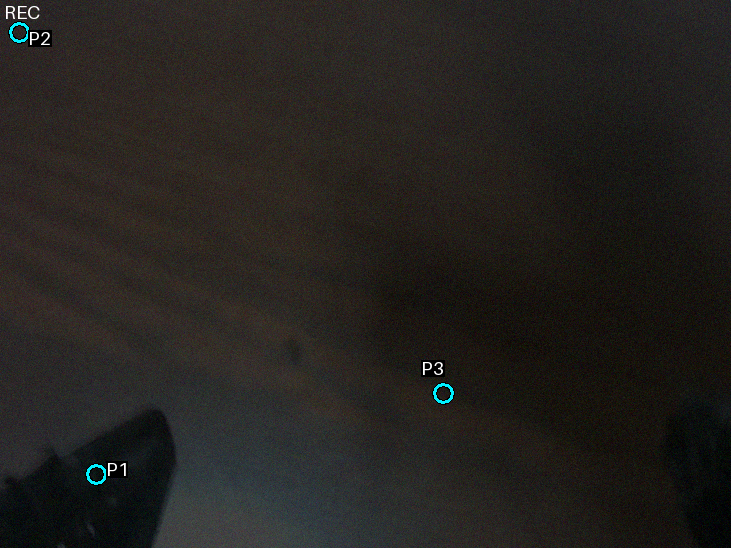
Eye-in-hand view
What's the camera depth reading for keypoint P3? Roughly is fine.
about 189mm
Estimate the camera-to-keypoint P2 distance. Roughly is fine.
about 228mm
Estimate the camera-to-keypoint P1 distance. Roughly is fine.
about 76mm
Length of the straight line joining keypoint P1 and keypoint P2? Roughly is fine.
about 232mm
